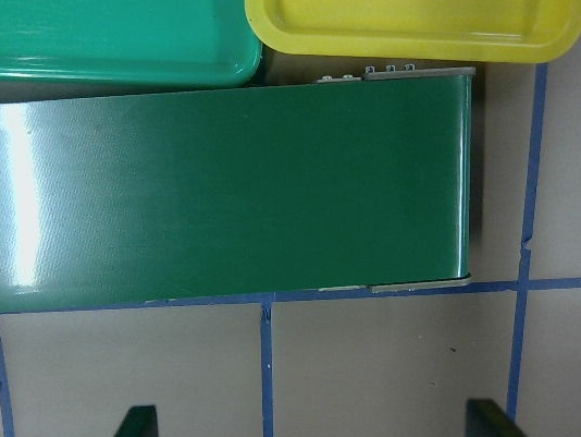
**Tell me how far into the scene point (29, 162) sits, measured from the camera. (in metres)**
0.350 m

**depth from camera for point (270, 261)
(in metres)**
0.374 m

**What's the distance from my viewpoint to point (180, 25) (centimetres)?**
40.2 cm

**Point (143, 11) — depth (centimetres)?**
39.8 cm

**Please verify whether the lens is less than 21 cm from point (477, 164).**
nope

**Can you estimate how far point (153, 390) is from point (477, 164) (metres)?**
0.356 m

